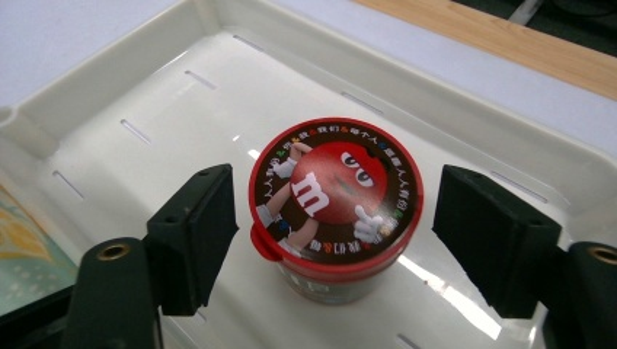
Q1. what depth is the spot at pixel (42, 93) at
In meters, please. Leave out the unit.
A1. 0.201

Q2. Which is further off, the spot at pixel (543, 271) or the spot at pixel (224, 128)?
A2. spot at pixel (224, 128)

Q3. What's the camera's distance to the spot at pixel (235, 176)? In meters, please. Leave out the unit.
A3. 0.207

Q4. What's the z-distance of the spot at pixel (156, 109) from the camera? In meters, please. Leave out the unit.
A4. 0.237

Q5. What's the depth to the spot at pixel (165, 73)? In meters, please. Leave out the unit.
A5. 0.256

Q6. Has the spot at pixel (283, 319) got more than 0.1 m of space between it and the camera?
A6. yes

